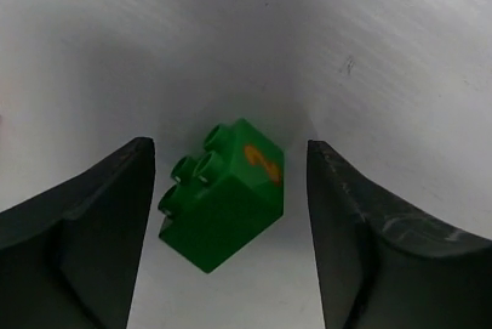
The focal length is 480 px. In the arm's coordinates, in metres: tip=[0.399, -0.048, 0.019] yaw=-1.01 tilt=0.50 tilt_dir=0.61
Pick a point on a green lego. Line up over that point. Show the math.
Green lego: pixel (226, 196)
Going straight down, the gripper lands at: (228, 150)
Error right in the image ≈ 0.001 m
Error up in the image ≈ 0.001 m
Image right, in the arm's axes = (cos(yaw), sin(yaw)) = (cos(-1.01), sin(-1.01)) = (0.532, -0.847)
Image up, in the arm's axes = (-sin(yaw), cos(yaw)) = (0.847, 0.532)
Move = error right × image right + error up × image up = 0.001 × (0.532, -0.847) + 0.001 × (0.847, 0.532) = (0.001, 0.000) m
Goal = tip + move = (0.399, -0.048) + (0.001, 0.000) = (0.400, -0.048) m
Length of the move = √(0.001² + 0.000²) = 0.001 m
Lined up before the move (within 0.02 m)? 0.001 < 0.02, so yes
